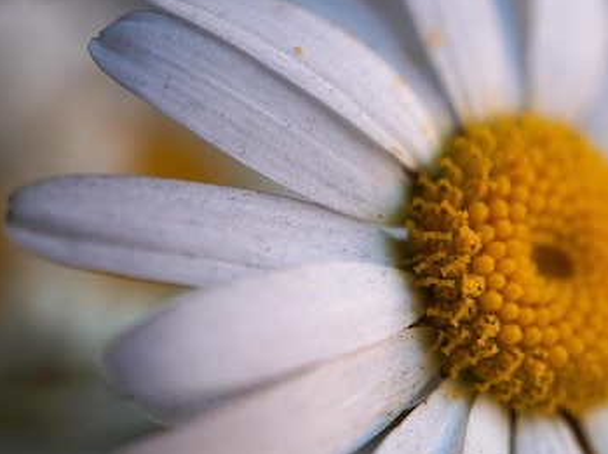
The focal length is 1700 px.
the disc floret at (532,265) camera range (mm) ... 83
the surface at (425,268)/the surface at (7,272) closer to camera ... surface at (425,268)
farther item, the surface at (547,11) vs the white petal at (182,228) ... surface at (547,11)
